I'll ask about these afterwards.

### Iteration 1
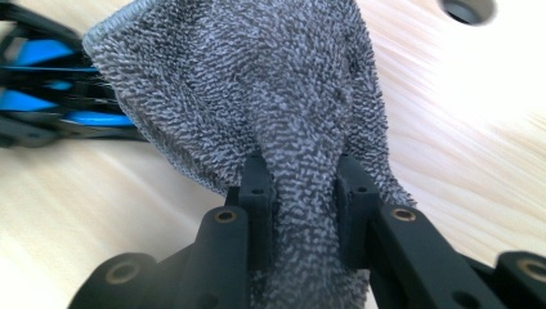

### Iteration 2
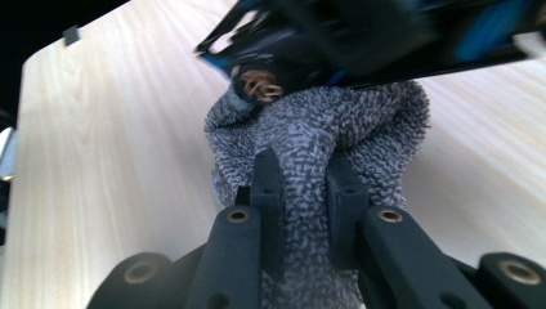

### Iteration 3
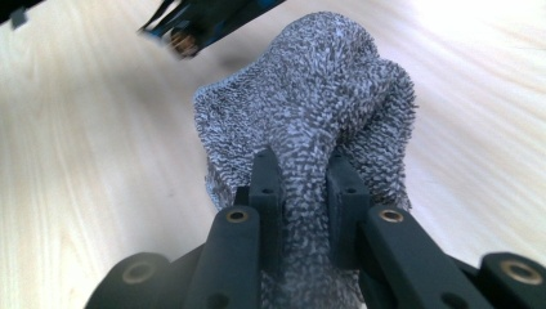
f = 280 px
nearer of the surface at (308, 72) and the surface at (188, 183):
surface at (308, 72)
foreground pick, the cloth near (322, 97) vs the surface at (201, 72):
cloth near (322, 97)
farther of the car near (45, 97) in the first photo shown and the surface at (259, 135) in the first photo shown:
car near (45, 97) in the first photo shown
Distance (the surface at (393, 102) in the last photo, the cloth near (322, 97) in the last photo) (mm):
35
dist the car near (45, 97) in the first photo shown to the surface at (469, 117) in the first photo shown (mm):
287
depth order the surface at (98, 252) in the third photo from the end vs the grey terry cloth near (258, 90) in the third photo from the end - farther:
surface at (98, 252) in the third photo from the end
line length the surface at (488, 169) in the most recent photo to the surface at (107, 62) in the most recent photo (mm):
332
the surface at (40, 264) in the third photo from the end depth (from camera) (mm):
164
